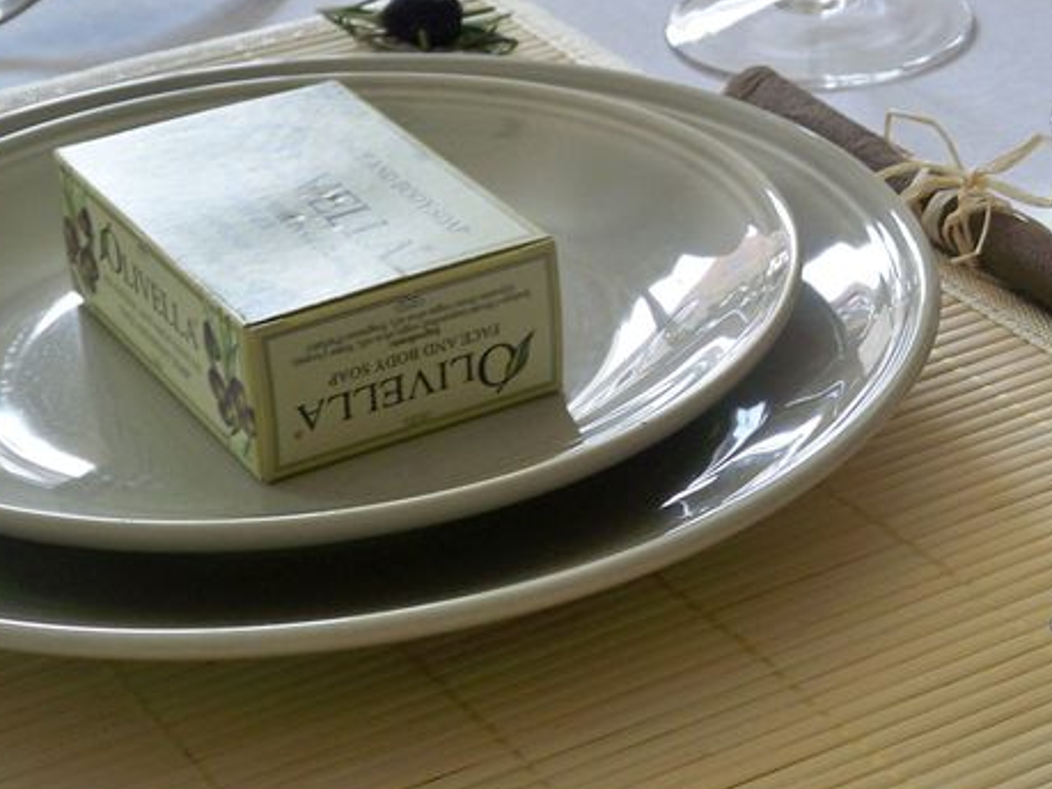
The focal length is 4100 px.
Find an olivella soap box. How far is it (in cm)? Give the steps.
Position in the image: (308, 274)
Edge pixels: (65, 200), (560, 354)
Apparent span = √((560 - 65)² + (354 - 200)²) = 518 px
Physical span ≈ 9.1 cm
Depth = focal length × physical span / apparent span = 4100 × 9.1 / 518 = 72.0 cm
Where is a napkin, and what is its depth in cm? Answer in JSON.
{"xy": [1007, 239], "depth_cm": 85.6}
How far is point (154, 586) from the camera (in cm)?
69.7
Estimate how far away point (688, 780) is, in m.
0.69
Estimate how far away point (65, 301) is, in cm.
77.5
